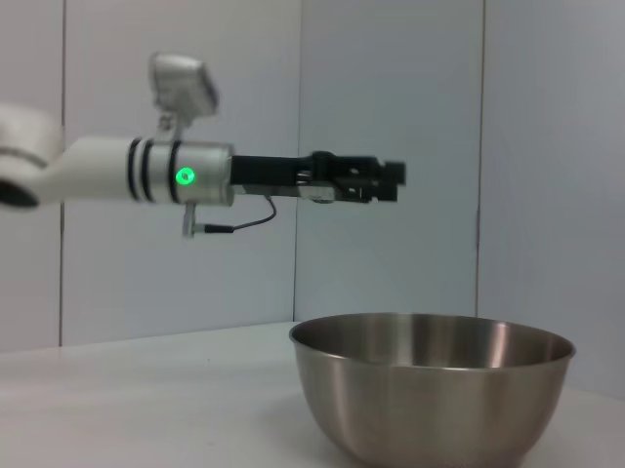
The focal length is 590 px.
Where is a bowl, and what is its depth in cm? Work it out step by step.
Location: (408, 390)
Opposite edges: (304, 390), (561, 390)
Size in the image = 561 - 304 = 257 px
True size ≈ 18.2 cm
Depth = focal length × true size / size in the image = 590 × 18.2 / 257 = 41.8 cm
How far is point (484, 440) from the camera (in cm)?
38.8
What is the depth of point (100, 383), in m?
0.657
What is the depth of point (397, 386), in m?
0.387
